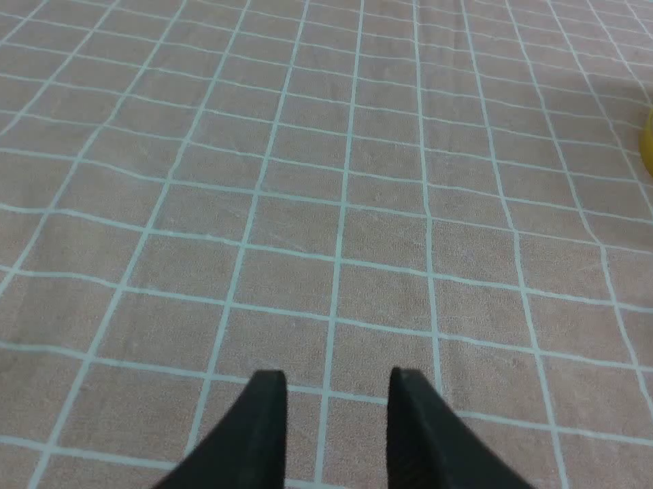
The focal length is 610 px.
Operator: How far does the camera sit from the spot at 181,238? In centimeters, please. Format: JSON
Robot: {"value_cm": 30.4}
Operator: Depth estimate for the spot at 84,428, please. In centimeters, please. Format: JSON
Robot: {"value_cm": 22.5}
Operator: Distance of the spot at 305,242 relative to the spot at 105,129? In centimeters, please. Format: JSON
Robot: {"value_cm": 14.2}
Operator: The spot at 173,439 and the spot at 528,375: how much farther off is the second one? In centimeters, please. Format: JSON
Robot: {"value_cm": 4.9}
Operator: What is the depth value of the spot at 305,242? In centimeters, please. Format: JSON
Robot: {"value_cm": 31.7}
Operator: What depth does the camera see the spot at 105,129 at? In centimeters, please. Format: JSON
Robot: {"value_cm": 35.9}
